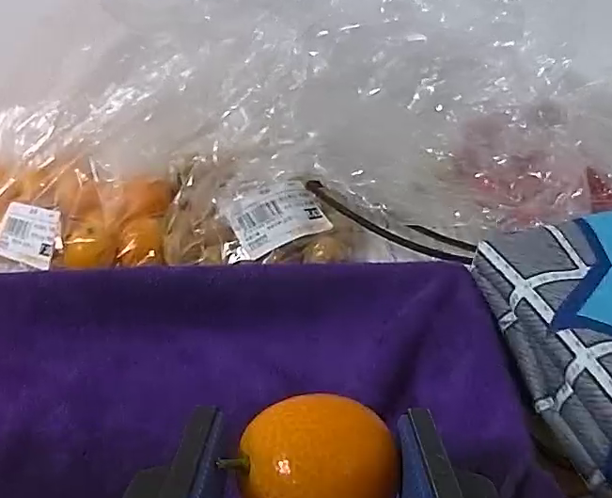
Looking through the camera, the surface at x=276, y=291 is about 275mm away.
Looking at the surface at x=499, y=436 and the big purple terry towel at x=133, y=352, what sits nearer the lens is the surface at x=499, y=436.
The distance from the camera to the surface at x=217, y=178 is 340mm.
Looking through the camera, the surface at x=33, y=401 is about 251mm away.
